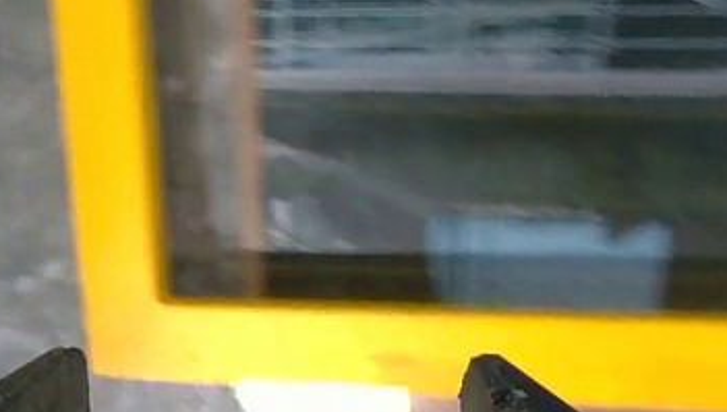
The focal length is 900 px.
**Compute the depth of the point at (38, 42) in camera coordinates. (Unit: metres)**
Looking through the camera, the point at (38, 42) is about 0.235m away.

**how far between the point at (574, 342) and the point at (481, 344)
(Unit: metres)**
The direct distance between the point at (574, 342) and the point at (481, 344) works out to 0.020m.

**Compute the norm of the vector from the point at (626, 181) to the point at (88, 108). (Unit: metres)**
The distance of the point at (626, 181) from the point at (88, 108) is about 0.126m.

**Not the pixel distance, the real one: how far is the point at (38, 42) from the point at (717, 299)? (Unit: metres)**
The point at (717, 299) lies at a distance from the point at (38, 42) of about 0.182m.

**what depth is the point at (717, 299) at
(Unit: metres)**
The camera depth at the point at (717, 299) is 0.212m.

